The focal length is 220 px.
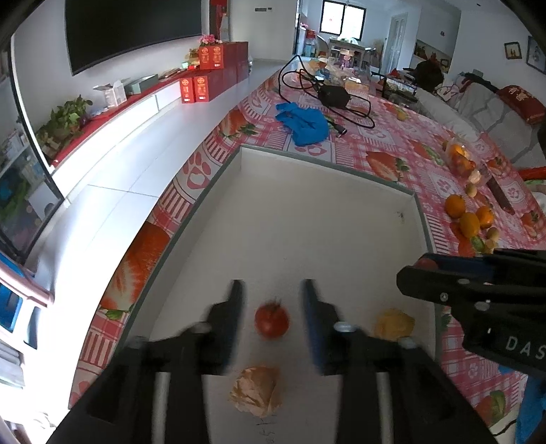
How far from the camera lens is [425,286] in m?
0.095

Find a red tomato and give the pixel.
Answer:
(272, 321)

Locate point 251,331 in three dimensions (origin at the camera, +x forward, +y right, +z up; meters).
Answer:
(0.138, -0.015, -0.077)

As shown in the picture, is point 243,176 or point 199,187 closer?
point 199,187

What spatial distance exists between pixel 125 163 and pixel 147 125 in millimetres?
541

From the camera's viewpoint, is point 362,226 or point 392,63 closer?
point 362,226

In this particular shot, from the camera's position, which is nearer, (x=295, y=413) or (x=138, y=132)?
(x=295, y=413)

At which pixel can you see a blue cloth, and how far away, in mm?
(305,124), 335 mm

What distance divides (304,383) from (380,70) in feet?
20.785

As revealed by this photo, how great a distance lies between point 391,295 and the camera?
16.2cm

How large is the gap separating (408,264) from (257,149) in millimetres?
200

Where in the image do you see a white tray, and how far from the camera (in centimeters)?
[330, 163], 22.6 centimeters

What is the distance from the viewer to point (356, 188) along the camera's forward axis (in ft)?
0.749

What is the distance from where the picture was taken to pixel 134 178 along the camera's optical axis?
107.0cm

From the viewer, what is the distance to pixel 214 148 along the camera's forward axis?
254 mm

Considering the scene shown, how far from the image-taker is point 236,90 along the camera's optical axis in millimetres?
2125

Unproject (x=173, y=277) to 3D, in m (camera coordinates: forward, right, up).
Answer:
(0.152, -0.077, -0.042)

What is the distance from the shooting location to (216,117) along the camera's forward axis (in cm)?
161.0

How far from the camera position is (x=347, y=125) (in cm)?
37.5

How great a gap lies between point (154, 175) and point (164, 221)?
112.0cm
